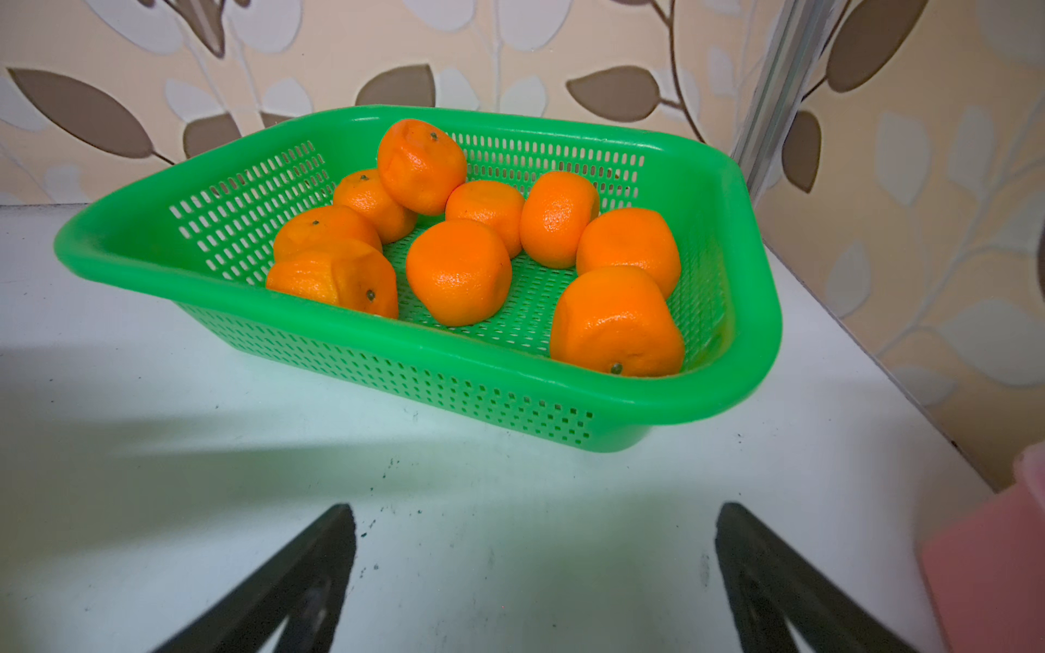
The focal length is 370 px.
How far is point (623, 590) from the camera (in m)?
0.166
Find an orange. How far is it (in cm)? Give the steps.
Pixel: (615, 332)
Edges: (552, 321), (672, 321)
Apparent span = 672 − 552 = 120 px
Real span ≈ 6.3 cm
Depth = focal length × real span / apparent span = 370 × 6.3 / 120 = 19.4 cm
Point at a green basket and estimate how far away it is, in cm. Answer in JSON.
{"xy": [176, 239], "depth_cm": 24.6}
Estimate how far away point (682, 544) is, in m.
0.179
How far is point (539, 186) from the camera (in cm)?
29.5
